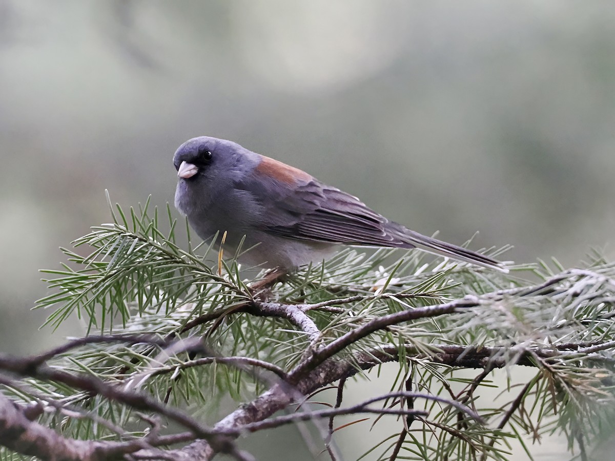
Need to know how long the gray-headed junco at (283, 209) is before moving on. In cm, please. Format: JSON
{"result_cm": 14.5}
